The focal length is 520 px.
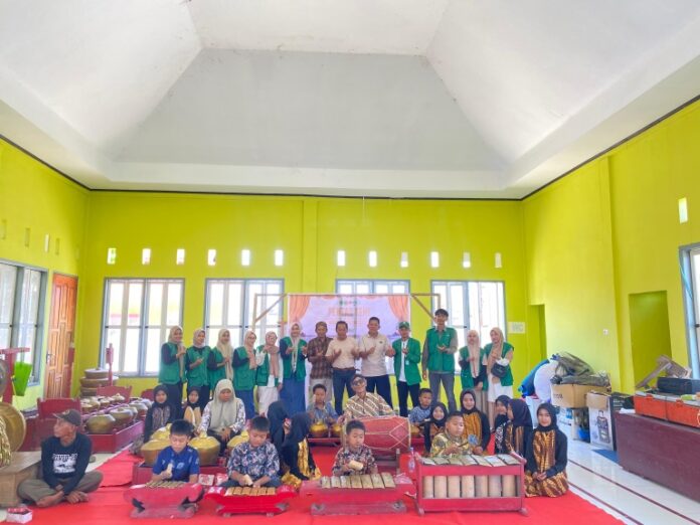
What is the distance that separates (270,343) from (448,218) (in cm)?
519

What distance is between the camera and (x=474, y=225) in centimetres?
1077

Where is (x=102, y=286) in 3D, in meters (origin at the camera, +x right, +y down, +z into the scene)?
(-4.80, 0.46, 10.05)

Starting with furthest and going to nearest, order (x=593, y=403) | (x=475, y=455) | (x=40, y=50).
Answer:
(x=593, y=403), (x=40, y=50), (x=475, y=455)

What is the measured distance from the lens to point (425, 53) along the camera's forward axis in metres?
8.77

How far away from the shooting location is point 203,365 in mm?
6914

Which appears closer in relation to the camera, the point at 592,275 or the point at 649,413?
the point at 649,413

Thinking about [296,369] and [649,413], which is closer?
[649,413]

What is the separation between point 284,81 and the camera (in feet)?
28.8

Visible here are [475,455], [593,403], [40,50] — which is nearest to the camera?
[475,455]

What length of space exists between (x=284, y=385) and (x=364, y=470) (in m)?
2.80

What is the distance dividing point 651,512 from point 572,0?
513cm

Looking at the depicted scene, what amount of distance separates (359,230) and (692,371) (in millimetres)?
6166

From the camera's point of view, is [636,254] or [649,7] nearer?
[649,7]

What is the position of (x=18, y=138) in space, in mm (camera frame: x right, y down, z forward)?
(-4685, -1756, 7340)

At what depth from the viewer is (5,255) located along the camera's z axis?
24.6 ft

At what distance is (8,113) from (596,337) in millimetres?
8866

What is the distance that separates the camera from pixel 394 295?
8.31m

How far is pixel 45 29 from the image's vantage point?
580 cm

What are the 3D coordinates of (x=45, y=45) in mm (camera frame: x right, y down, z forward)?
(-3520, -2508, 6008)

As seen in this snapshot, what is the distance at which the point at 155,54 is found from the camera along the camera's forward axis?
25.2ft

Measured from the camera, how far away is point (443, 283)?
1061 centimetres

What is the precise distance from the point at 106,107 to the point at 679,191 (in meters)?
8.12
